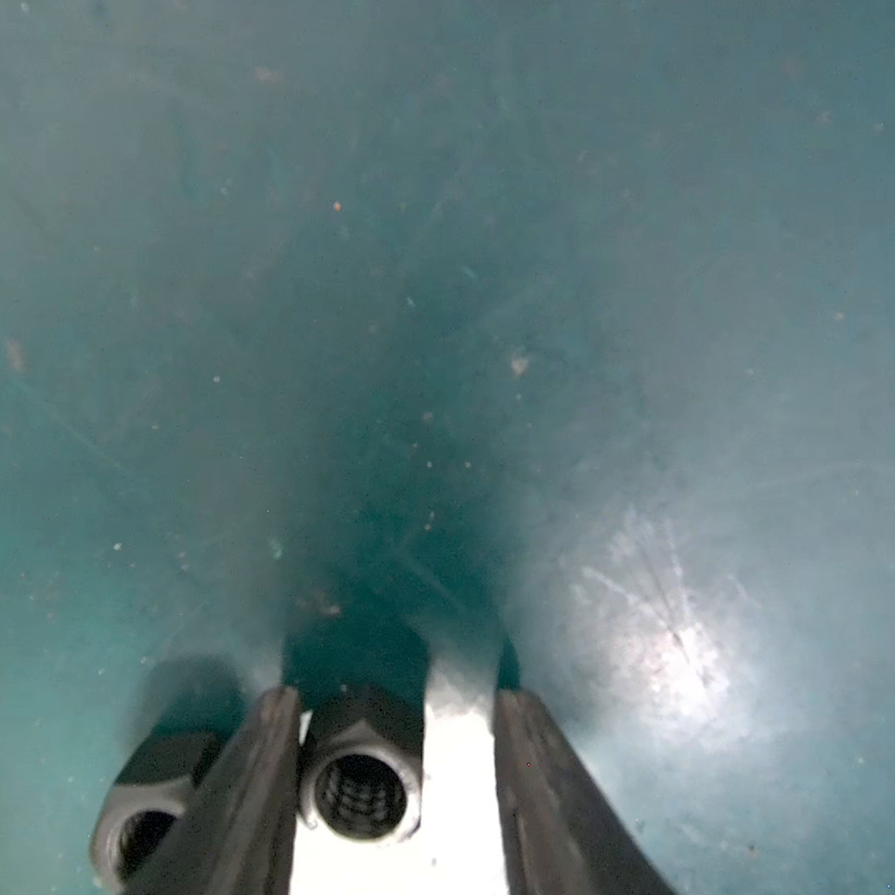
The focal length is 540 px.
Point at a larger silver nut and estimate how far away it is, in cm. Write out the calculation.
Pixel: (361, 757)
Edge pixels: (301, 762), (420, 766)
Size in the image = sqrt((420 - 301)**2 + (766 - 762)**2) = 119 px
True size ~ 1.9 cm
Distance from the camera = focal length * true size / size in the image = 540 * 1.9 / 119 = 8.6 cm
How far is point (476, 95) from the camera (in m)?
0.08
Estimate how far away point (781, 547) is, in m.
0.09
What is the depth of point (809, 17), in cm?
8.0
